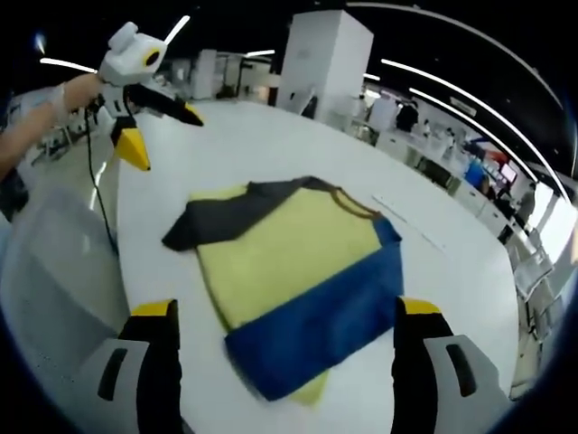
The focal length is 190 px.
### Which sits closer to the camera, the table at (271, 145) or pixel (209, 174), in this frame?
Pixel (209, 174), it seems.

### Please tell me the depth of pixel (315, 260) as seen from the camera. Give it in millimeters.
About 283 mm from the camera.

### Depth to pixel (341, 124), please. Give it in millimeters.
Its depth is about 2823 mm.

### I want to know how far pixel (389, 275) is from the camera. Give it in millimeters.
Maybe 267 mm.

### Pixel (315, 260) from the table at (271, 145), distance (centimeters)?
roughly 50.7 cm

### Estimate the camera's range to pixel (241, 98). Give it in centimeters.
Approximately 567.5 cm.

